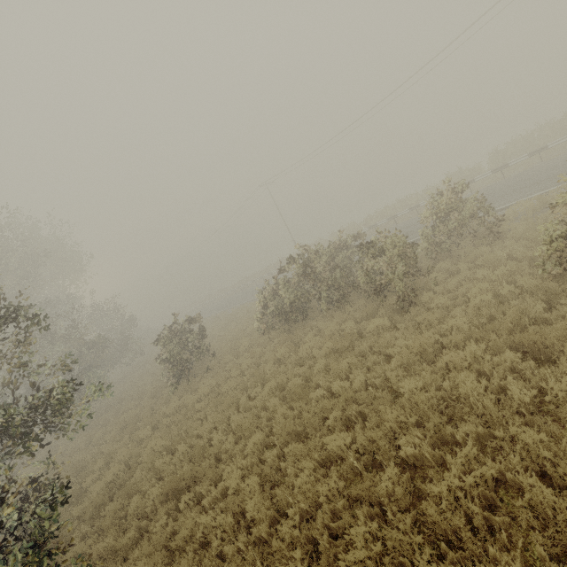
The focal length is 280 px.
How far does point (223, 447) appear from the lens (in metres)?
8.28

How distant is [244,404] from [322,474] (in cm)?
449

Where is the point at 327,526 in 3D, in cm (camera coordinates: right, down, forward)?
(74, 412, 480)

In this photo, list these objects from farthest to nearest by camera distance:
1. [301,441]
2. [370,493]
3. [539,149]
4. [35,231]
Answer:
[35,231] > [539,149] > [301,441] > [370,493]

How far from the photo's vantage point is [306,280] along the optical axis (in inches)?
559

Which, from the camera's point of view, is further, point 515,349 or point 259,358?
point 259,358

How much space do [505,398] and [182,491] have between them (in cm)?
807

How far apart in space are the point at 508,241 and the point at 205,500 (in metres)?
12.6

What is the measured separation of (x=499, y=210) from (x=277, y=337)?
1290 centimetres

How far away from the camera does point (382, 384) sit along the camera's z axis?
732cm

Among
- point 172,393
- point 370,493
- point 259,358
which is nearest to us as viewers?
point 370,493

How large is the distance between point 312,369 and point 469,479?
20.0 ft

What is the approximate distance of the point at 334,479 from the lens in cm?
516

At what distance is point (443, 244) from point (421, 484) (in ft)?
38.0

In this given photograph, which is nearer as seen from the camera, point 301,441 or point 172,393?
point 301,441

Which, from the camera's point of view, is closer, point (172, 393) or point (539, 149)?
point (172, 393)

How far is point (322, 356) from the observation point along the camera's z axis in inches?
397

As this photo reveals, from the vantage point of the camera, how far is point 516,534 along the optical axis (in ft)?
11.7

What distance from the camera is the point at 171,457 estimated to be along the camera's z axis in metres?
9.23

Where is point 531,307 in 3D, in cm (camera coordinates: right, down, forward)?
(554, 55, 634)

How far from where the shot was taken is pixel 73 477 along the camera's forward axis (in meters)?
12.2

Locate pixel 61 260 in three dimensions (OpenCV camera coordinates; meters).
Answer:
(-21.48, -2.27, 27.44)
